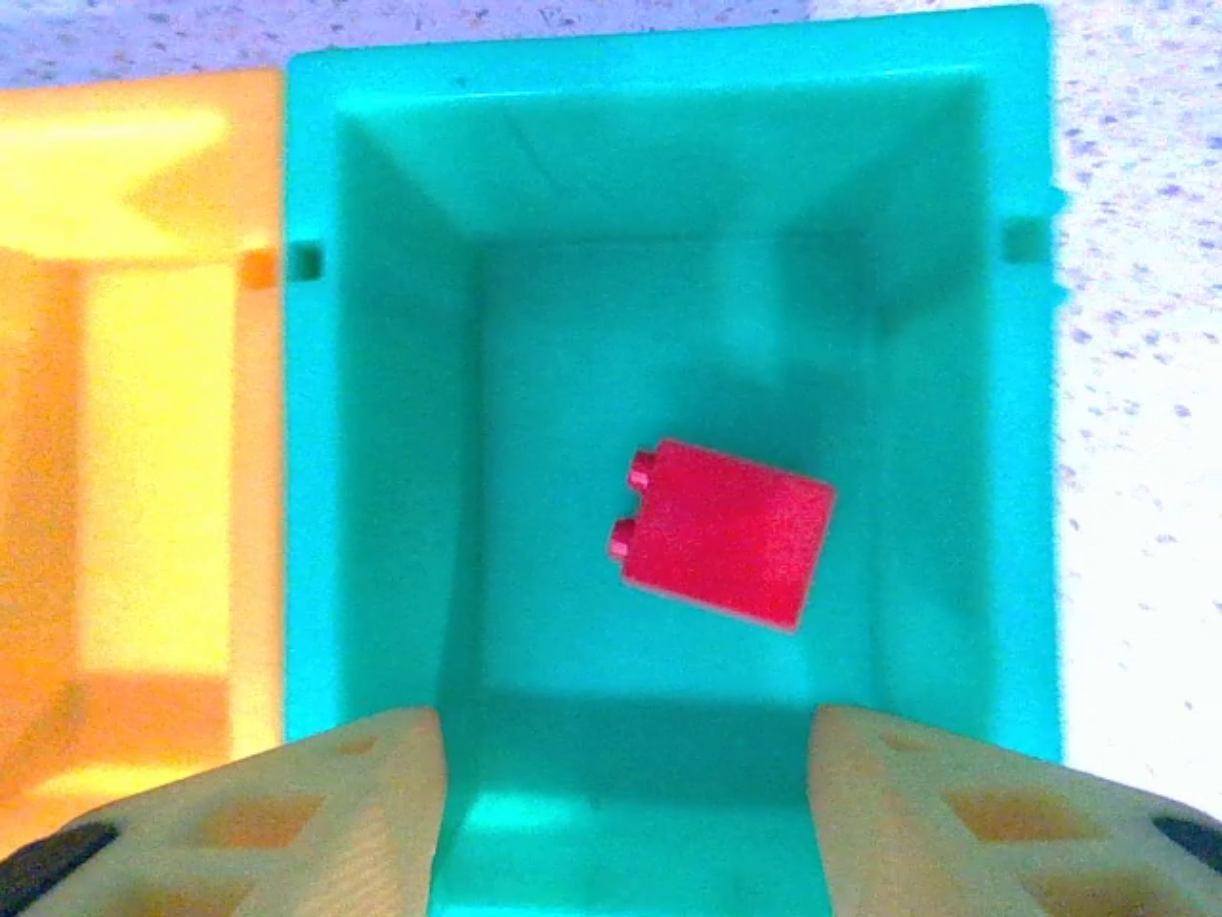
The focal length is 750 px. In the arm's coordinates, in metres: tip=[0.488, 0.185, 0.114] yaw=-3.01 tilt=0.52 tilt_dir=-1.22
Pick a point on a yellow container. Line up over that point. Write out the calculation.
Yellow container: pixel (142, 438)
Going straight down, the gripper lands at: (671, 622)
Gap right in the image ≈ -0.149 m
Gap up in the image ≈ 0.049 m
Image right, in the arm's axes = (cos(yaw), sin(yaw)) = (cos(-3.01), sin(-3.01)) = (-0.991, -0.131)
Image up, in the arm's axes = (-sin(yaw), cos(yaw)) = (0.131, -0.991)
Move = gap right × image right + gap up × image up = -0.149 × (-0.991, -0.131) + 0.049 × (0.131, -0.991) = (0.154, -0.029) m
New position = tip + move = (0.488, 0.185) + (0.154, -0.029) = (0.642, 0.156) m
Distance to move = √(0.154² + (-0.029)²) = 0.157 m
Lined up already (within 0.02 m)? 0.157 ≥ 0.02, so no
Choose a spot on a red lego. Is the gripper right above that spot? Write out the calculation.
Red lego: pixel (728, 533)
Going straight down, the gripper lands at: (671, 622)
Gap right in the image ≈ 0.014 m
Gap up in the image ≈ 0.023 m
Image right, in the arm's axes = (cos(yaw), sin(yaw)) = (cos(-3.01), sin(-3.01)) = (-0.991, -0.131)
Image up, in the arm's axes = (-sin(yaw), cos(yaw)) = (0.131, -0.991)
Move = gap right × image right + gap up × image up = 0.014 × (-0.991, -0.131) + 0.023 × (0.131, -0.991) = (-0.011, -0.025) m
New position = tip + move = (0.488, 0.185) + (-0.011, -0.025) = (0.477, 0.160) m
Distance to move = √((-0.011)² + (-0.025)²) = 0.027 m
Lined up (within 0.02 m)? 0.027 ≥ 0.02, so no
